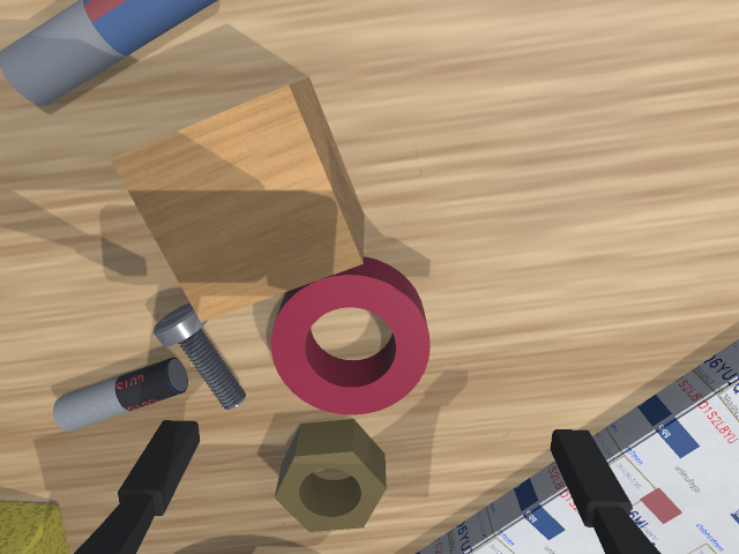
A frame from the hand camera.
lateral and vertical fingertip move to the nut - 0.018 metres to the left; 0.078 metres down
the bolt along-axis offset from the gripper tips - 0.057 metres
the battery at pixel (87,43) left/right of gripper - Left
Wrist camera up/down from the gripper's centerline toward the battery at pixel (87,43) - Up
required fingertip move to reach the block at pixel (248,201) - 0.033 metres to the left; 0.058 metres up; 0.019 metres forward
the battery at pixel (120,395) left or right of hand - Left
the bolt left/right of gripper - Left
